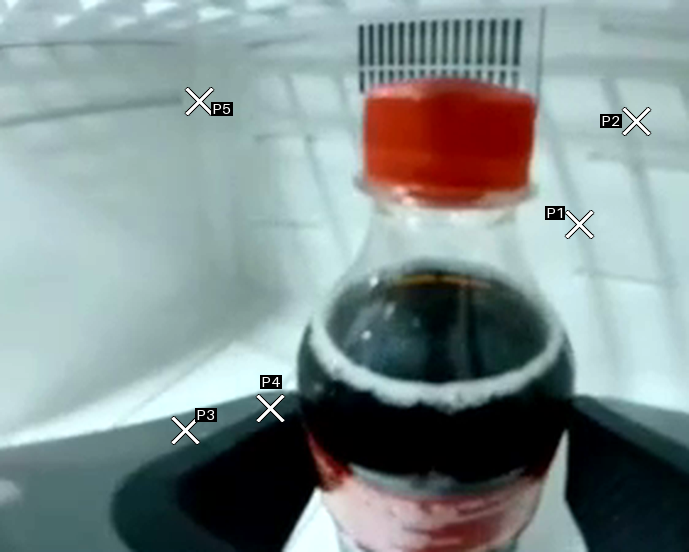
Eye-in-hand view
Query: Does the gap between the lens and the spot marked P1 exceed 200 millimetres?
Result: No
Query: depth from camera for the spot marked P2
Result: Estimated at 116 millimetres.
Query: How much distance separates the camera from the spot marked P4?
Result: Close to 82 millimetres.
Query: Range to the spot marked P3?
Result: About 67 millimetres from the camera.
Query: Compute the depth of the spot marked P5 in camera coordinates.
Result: Around 243 millimetres.
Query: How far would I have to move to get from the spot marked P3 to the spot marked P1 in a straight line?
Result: approx 168 millimetres
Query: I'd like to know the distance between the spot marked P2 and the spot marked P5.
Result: 265 millimetres or so.
